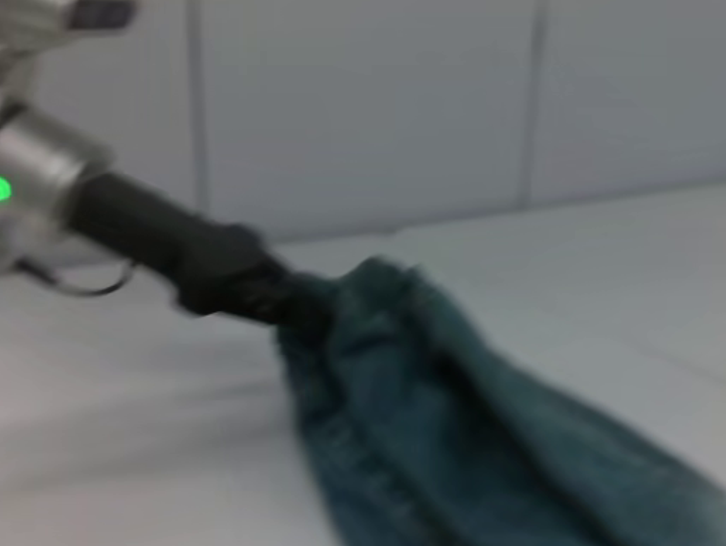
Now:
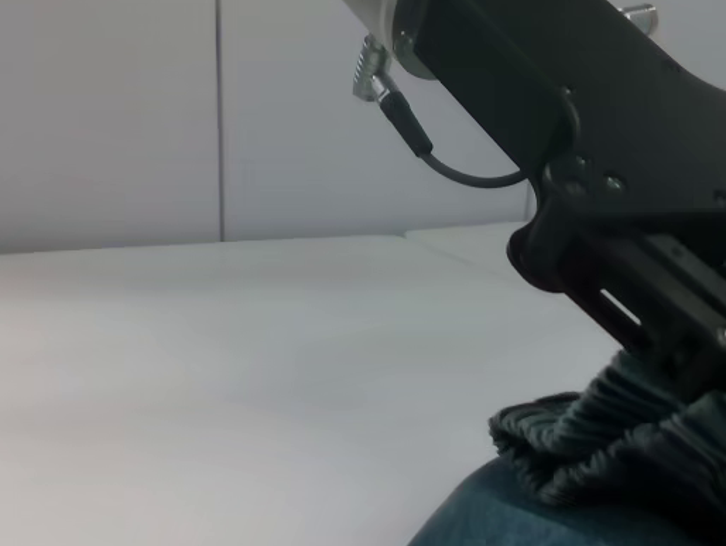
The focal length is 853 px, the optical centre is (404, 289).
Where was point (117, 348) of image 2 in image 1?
[78, 388]
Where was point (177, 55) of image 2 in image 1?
[141, 65]
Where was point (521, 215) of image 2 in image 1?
[515, 207]
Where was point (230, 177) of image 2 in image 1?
[207, 187]
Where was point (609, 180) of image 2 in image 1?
moved
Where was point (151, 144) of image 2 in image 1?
[121, 159]
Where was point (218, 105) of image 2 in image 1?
[188, 113]
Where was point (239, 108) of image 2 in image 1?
[211, 115]
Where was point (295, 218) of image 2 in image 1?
[278, 225]
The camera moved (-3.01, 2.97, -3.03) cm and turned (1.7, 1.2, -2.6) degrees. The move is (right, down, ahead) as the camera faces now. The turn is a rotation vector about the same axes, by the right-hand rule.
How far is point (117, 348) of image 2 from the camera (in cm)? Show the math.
In image 1: (78, 388)
Lens distortion: small
With the camera's turn undone = (78, 388) rotated by (-1.7, -1.2, 2.6) degrees = (51, 399)
Disparity in x = 51 - 117 = -66 px
Pixels from centre = 51 - 404 = -353 px
Depth = (focal length * move right - pixels from centre * move ahead) / disparity = (853 * (-3.01) - (-353) * (-3.03)) / (-66) = (-2567.53 - 1069.59) / (-66) = -3637.12 / (-66) = 55.1 cm
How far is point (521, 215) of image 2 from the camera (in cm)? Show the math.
In image 1: (515, 207)
Lens distortion: small
With the camera's turn undone = (515, 207) rotated by (-1.7, -1.2, 2.6) degrees = (500, 237)
Disparity in y = 237 - 215 = 22 px
Pixels from centre = 237 - 289 = -52 px
Depth = (focal length * move down - pixels from centre * move ahead) / disparity = (853 * 2.97 - (-52) * (-3.03)) / 22 = (2533.41 - 157.56) / 22 = 2375.85 / 22 = 108.0 cm
